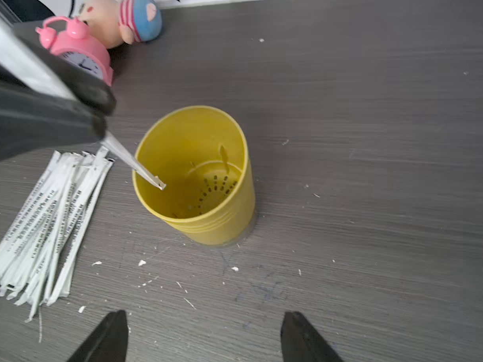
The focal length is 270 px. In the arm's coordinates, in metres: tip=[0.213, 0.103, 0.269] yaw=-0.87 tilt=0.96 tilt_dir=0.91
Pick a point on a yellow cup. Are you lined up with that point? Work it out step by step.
Yellow cup: at (206, 217)
Going straight down, the gripper lands at: (270, 318)
Offset right in the image ≈ -0.035 m
Offset up in the image ≈ 0.074 m
Image right, in the arm's axes = (cos(yaw), sin(yaw)) = (cos(-0.87), sin(-0.87)) = (0.645, -0.764)
Image up, in the arm's axes = (-sin(yaw), cos(yaw)) = (0.764, 0.645)
Move = offset right · image right + offset up · image up = -0.035 · (0.645, -0.764) + 0.074 · (0.764, 0.645) = (0.034, 0.074) m
Target = tip + move = (0.213, 0.103) + (0.034, 0.074) = (0.247, 0.177) m
Distance to move = √(0.034² + 0.074²) = 0.081 m
Lined up (within 0.02 m)? 0.081 ≥ 0.02, so no
